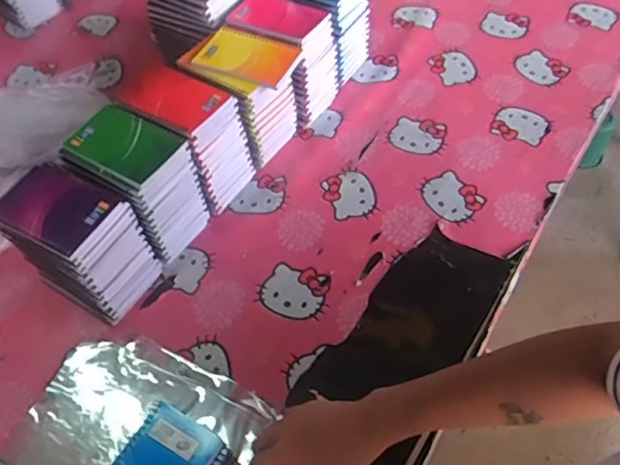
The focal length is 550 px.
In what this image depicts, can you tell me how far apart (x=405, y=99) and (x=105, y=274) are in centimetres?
53.9

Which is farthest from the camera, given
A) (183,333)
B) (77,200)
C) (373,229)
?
(373,229)

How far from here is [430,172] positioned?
2.636 feet

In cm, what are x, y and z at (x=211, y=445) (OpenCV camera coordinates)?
(-9.6, 20.7, 53.9)

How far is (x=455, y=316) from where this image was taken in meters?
0.673

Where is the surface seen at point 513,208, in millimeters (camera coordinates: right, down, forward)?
(279, -33, 762)

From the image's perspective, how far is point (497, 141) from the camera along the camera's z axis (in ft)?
2.751

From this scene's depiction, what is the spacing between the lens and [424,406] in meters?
0.496

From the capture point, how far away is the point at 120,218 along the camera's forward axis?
24.27 inches

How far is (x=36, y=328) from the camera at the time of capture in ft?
2.264

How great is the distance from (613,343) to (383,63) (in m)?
0.632

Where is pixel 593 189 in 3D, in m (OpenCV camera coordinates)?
(1.007, -0.153, 1.969)

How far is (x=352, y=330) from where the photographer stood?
0.659m

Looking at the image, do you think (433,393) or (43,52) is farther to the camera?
(43,52)

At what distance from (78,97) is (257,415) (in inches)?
20.43

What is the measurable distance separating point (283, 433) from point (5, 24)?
1024 millimetres

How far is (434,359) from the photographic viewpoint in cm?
64.6

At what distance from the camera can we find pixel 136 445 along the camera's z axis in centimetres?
53.4

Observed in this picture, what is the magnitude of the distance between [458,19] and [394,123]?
0.307 m

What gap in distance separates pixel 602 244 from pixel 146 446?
1.766 m

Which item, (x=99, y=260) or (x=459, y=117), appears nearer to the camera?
(x=99, y=260)

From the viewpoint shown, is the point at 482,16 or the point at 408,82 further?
the point at 482,16

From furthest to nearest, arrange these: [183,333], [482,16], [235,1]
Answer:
[482,16] → [235,1] → [183,333]
